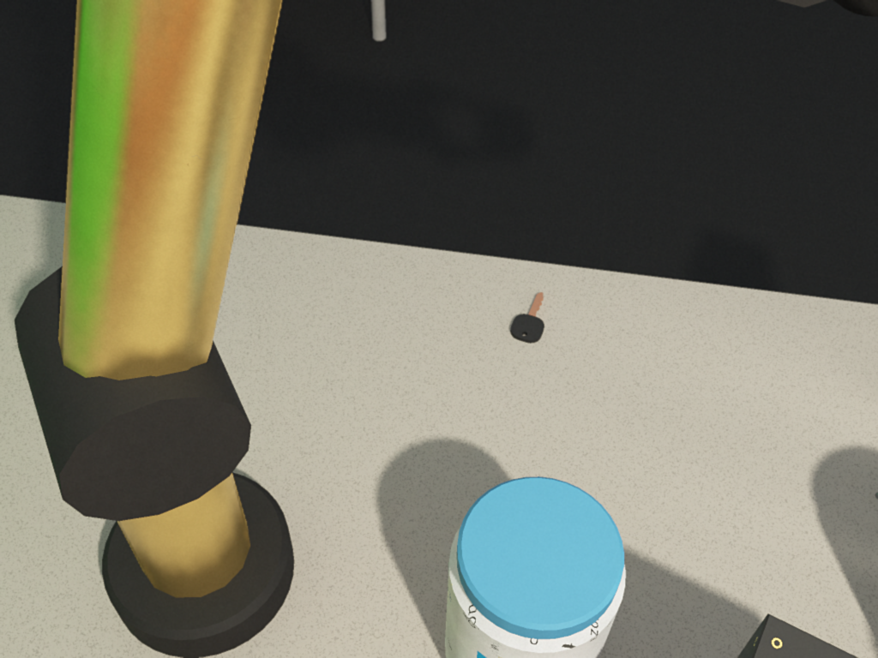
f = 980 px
Operator: What's the distance from my viewpoint to the jar near x=533, y=574?
[1] 79.1 cm
[2] 45.2 cm
[3] 138.5 cm
[4] 25.8 cm
Robot: [2]
Operator: What is the depth separation between the key near x=529, y=324 and the point at x=580, y=212, the farther of the two?
[1] 240.3 cm
[2] 110.3 cm
Robot: [2]
Operator: Can you estimate how far the jar near x=533, y=574 is from the key near x=529, y=324?
[1] 61.1 cm
[2] 89.7 cm
[3] 28.3 cm
[4] 41.6 cm
Robot: [3]
Operator: what's the gap in depth from the point at x=99, y=538 to the point at x=453, y=317
[1] 6.5 cm
[2] 11.5 cm
Robot: [2]
Operator: Kindly provide the distance between the point at x=832, y=84 and the point at x=492, y=602.
[1] 1331.5 cm
[2] 366.1 cm
[3] 191.9 cm
[4] 698.2 cm
Robot: [3]
Operator: Is the point at x=492, y=602 further back in the scene than the point at x=243, y=229?
[1] No
[2] Yes
Robot: [1]
Operator: Kindly provide the distance between the point at x=453, y=317 and the point at x=580, y=212.
[1] 114.3 cm
[2] 12.3 cm
[3] 54.4 cm
[4] 25.9 cm
Robot: [1]
Operator: The point at x=163, y=518 — depth?
[1] 103.4 cm
[2] 47.1 cm
[3] 226.8 cm
[4] 21.5 cm
Robot: [2]
